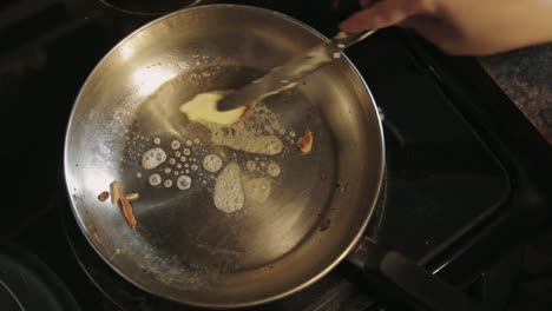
- Tell me the distance from the viewpoint to the browned spice bit near (124, 202). A rough figure will do. Use a full sentence.
- Looking through the camera, the browned spice bit near (124, 202) is about 59 cm away.
- Give the depth of the pat of butter near (209, 110) relative to the camera. A rough figure will do. Use a full sentence.
- The pat of butter near (209, 110) sits 63 cm from the camera.
- what is distance between the pat of butter near (209, 110) and the browned spice bit near (124, 202)
A rough figure will do. Use a full sentence.
- The distance separating the pat of butter near (209, 110) and the browned spice bit near (124, 202) is roughly 11 cm.
- How far from the metal knife near (291, 71) is the point at (261, 246)? A rough figure will do. Use a full sentence.
- The straight-line distance between the point at (261, 246) and the metal knife near (291, 71) is 15 cm.
- Taking 100 cm as the threshold, is the metal knife near (291, 71) beyond it from the camera?
- no
